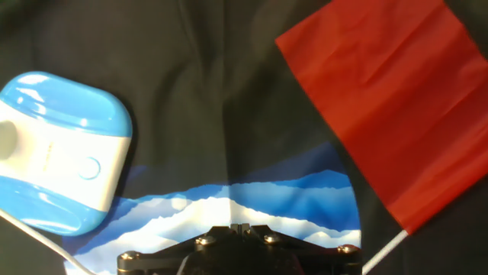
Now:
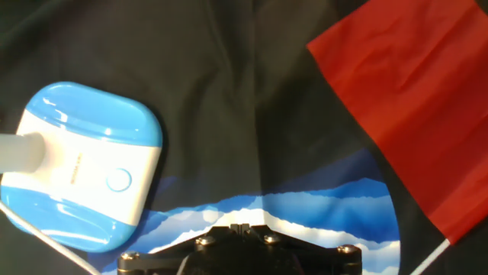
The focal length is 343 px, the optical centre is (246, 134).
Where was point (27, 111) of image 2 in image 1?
[0, 100]
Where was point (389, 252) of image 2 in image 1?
[349, 240]
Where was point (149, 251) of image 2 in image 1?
[120, 236]
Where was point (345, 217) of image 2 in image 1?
[308, 206]
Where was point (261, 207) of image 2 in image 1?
[227, 196]
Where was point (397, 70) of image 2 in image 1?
[363, 66]
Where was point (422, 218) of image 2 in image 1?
[381, 209]
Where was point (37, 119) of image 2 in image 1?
[10, 108]
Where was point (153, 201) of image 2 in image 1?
[124, 188]
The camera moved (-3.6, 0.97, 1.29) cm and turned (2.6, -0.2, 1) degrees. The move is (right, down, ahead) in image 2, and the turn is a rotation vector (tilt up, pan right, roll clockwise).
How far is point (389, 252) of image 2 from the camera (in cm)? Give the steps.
Same point in image 1: (349, 240)
Lens distortion: small
With the camera's turn undone = (349, 240) rotated by (-2.6, 0.2, -1) degrees = (354, 256)
Shift in x = 354 - 389 = -35 px
Pixels from centre = 354 - 246 = 108 px
Depth = (focal length × move right - pixels from centre × move ahead) / shift = (343 × (-3.6) - 108 × 1.29) / (-35) = (-1234.8 - 139.32) / (-35) = -1374.12 / (-35) = 39.3 cm
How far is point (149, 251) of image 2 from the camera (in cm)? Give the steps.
Same point in image 1: (120, 236)
Lens distortion: small
With the camera's turn undone = (120, 236) rotated by (-2.6, 0.2, -1) degrees = (121, 255)
Shift in x = 121 - 149 = -28 px
Pixels from centre = 121 - 246 = -125 px
Depth = (focal length × move right - pixels from centre × move ahead) / shift = (343 × (-3.6) - (-125) × 1.29) / (-28) = (-1234.8 - (-161.25)) / (-28) = -1073.55 / (-28) = 38.3 cm
